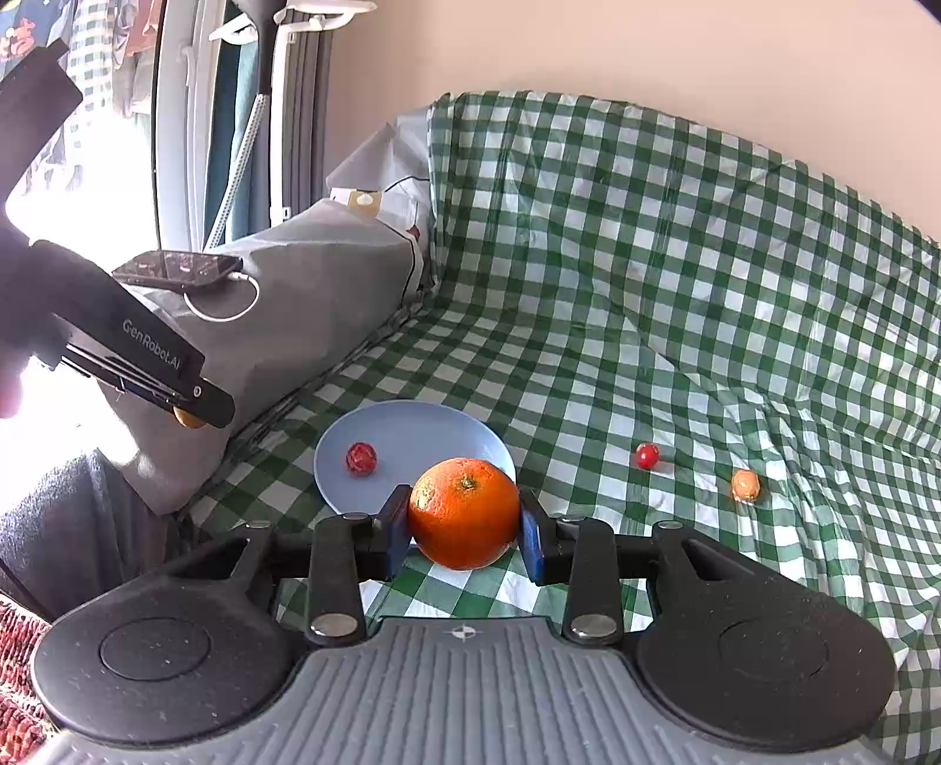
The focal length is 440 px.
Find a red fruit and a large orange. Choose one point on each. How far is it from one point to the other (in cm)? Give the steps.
Red fruit: pixel (360, 458), depth ≈ 41.1 cm
Large orange: pixel (465, 503), depth ≈ 11.7 cm
Difference across the image ≈ 10.6 cm
Depth difference = 41.1 - 11.7 = 29.4 cm
Straight-line distance = √(difference across the image² + depth difference²) = √(10.6² + 29.4²) = 31.3 cm
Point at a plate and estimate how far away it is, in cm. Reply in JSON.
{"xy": [410, 436], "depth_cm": 47.8}
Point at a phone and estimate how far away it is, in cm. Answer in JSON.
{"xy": [164, 269], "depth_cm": 38.1}
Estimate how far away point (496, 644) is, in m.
0.055
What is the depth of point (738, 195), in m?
0.585
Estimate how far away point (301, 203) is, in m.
1.013
